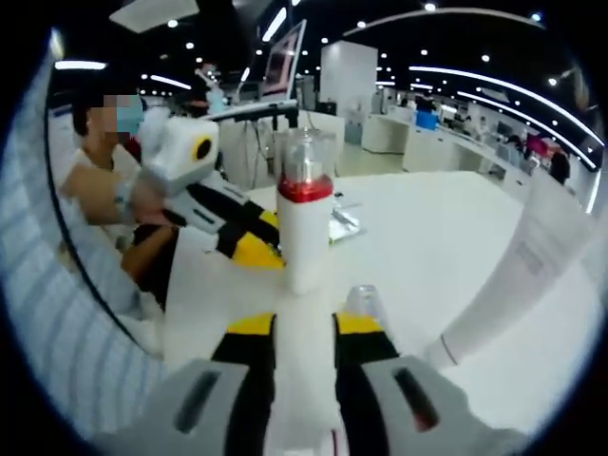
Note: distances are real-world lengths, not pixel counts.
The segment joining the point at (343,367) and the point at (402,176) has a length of 0.595 meters.
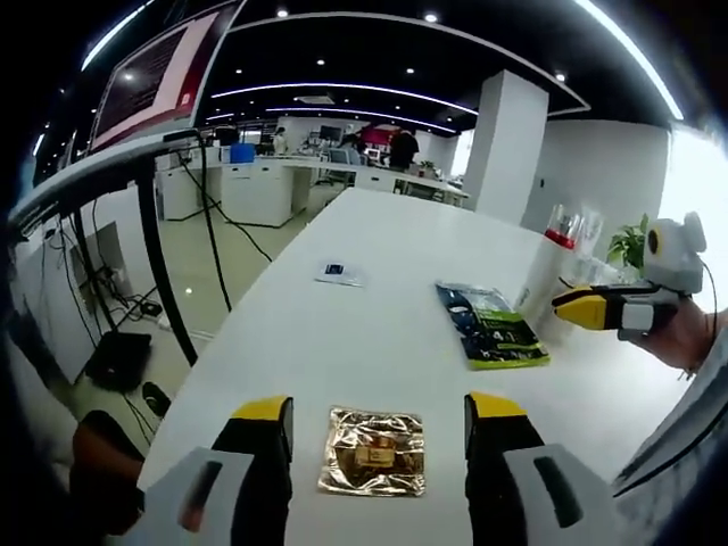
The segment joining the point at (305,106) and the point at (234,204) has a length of 3.577 meters.
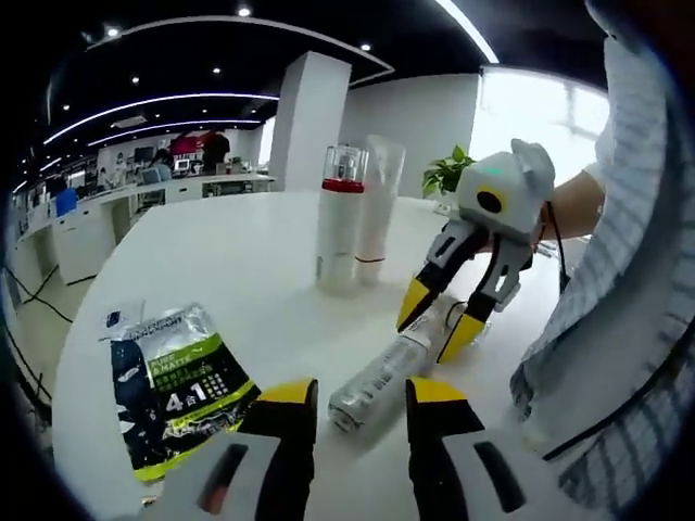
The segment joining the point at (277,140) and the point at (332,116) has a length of 0.728 meters.
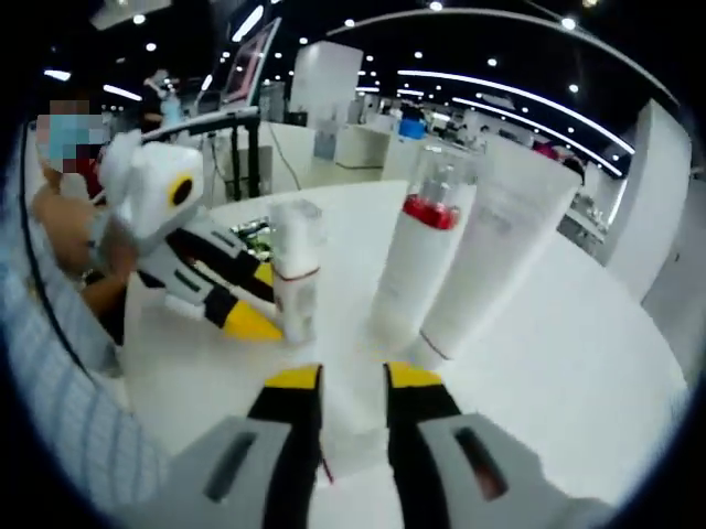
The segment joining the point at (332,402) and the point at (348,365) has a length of 0.039 meters.
